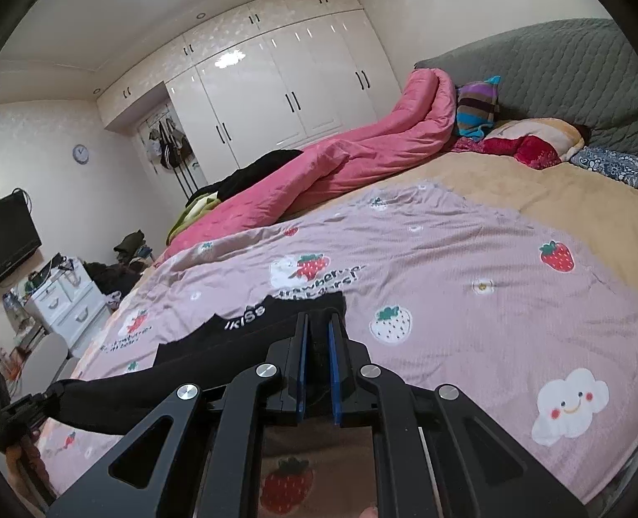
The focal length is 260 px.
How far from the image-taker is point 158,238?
2.797m

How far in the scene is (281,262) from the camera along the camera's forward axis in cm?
63.7

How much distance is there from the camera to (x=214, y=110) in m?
2.203

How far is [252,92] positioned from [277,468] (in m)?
2.859

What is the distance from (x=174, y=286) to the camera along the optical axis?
0.719 metres

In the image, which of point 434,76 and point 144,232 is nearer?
point 434,76

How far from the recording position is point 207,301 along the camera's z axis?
596 mm

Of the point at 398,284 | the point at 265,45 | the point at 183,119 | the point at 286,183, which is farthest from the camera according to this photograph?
the point at 183,119

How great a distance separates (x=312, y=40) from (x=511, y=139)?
2388 millimetres

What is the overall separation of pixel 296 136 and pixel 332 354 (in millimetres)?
2742

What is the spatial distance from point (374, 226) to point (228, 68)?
2.616m

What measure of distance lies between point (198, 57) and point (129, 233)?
83.56 inches

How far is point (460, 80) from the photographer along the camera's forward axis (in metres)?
1.033

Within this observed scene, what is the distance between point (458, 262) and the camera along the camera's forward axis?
372mm

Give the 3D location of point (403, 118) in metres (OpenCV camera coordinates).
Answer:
(0.441, -0.731, 1.126)

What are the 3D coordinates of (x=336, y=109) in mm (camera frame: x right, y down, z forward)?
(187, -1593, 2369)

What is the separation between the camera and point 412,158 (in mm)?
992

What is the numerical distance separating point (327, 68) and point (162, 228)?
2.833 meters

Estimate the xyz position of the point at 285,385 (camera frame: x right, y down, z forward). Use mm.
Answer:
(-10, 40, 72)

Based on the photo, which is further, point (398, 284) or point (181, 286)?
point (181, 286)

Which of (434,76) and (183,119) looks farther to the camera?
(183,119)

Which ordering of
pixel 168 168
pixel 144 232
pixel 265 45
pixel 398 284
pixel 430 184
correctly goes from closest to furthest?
pixel 398 284 < pixel 430 184 < pixel 265 45 < pixel 144 232 < pixel 168 168

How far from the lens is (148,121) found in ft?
8.199
